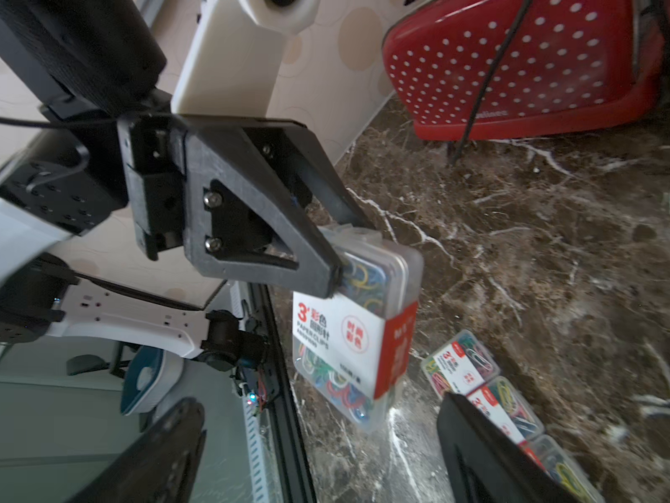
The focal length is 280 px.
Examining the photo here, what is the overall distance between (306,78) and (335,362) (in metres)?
0.62

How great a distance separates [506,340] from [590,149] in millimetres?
224

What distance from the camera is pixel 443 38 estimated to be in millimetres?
310

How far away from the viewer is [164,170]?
0.12m

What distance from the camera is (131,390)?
0.81 meters

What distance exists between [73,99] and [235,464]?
0.59m

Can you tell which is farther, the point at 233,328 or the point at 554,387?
the point at 233,328

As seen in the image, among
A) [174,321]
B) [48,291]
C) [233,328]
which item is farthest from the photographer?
[233,328]

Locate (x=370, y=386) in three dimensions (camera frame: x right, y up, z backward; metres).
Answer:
(0.013, -0.046, -0.105)

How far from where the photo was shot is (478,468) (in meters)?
0.08

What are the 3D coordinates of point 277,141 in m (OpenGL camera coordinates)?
(-0.031, 0.054, -0.147)

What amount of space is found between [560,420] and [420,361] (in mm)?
140

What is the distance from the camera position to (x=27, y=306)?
310 millimetres

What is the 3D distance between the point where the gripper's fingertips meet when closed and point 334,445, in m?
0.38

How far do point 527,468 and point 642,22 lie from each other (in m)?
0.44

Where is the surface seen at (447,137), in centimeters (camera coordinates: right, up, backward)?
(17.5, 16.8, -45.1)

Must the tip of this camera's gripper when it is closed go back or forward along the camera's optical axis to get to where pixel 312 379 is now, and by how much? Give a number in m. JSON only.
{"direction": "forward", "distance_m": 0.034}

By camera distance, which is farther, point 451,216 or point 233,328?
point 233,328

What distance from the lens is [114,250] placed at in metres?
0.66

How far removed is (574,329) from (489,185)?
7.54 inches

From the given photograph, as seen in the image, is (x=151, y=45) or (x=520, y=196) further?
(x=520, y=196)

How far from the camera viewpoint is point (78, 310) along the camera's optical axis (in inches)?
13.80

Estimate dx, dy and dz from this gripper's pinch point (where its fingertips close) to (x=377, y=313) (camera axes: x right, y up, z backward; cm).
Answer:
(1.8, 3.0, -0.1)

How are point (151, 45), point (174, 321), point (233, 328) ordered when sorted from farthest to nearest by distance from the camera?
point (233, 328) > point (174, 321) > point (151, 45)

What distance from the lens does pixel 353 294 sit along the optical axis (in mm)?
103

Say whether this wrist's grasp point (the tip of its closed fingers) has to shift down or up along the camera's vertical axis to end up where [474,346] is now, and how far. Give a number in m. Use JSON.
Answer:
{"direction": "down", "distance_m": 0.048}

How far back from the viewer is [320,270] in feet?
0.34
